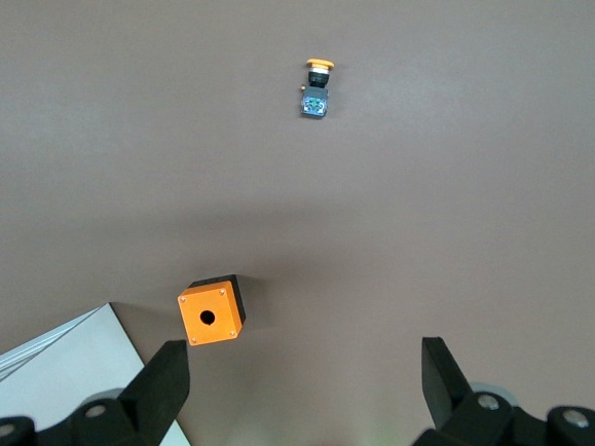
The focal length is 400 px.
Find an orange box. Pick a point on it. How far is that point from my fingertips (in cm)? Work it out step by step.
Where the fingertips would meet: at (305, 345), depth ≈ 16.4 cm
Orange box: at (211, 306), depth ≈ 57.3 cm
Ahead = object depth - fingertip depth = 57.3 - 16.4 = 40.9 cm
Right of the fingertips ≈ -16.3 cm
Down from the fingertips ≈ 9.3 cm
Straight-line distance = √(ahead² + right² + down²) = √(40.9² + (-16.3)² + 9.3²) = 45.0 cm
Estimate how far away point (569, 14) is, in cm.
56.6
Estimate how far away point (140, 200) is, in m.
0.612
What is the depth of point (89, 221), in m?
0.617
